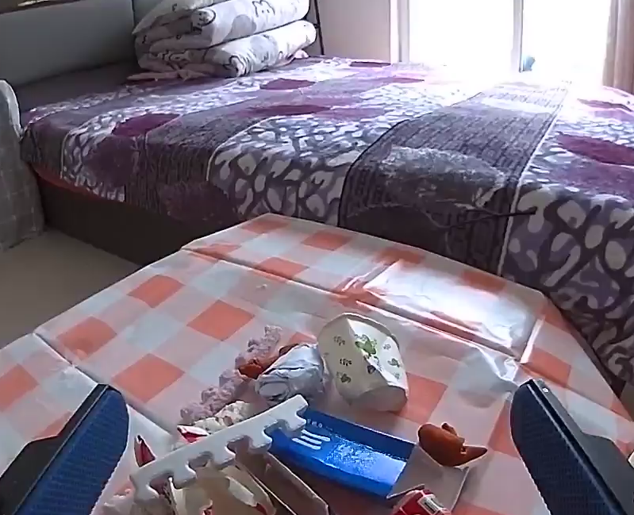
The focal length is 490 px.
Give the pixel coordinates of the blue packet. (342, 451)
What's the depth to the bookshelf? I can't answer that: there isn't a bookshelf in the photo.
Could you work out the distance between the spot at (547, 28) and the spot at (247, 490)? 2711 millimetres.
When you look at this photo, can you tell me which of the two, the spot at (281, 367) or the spot at (195, 102), is positioned farther away from the camera that took it? The spot at (195, 102).
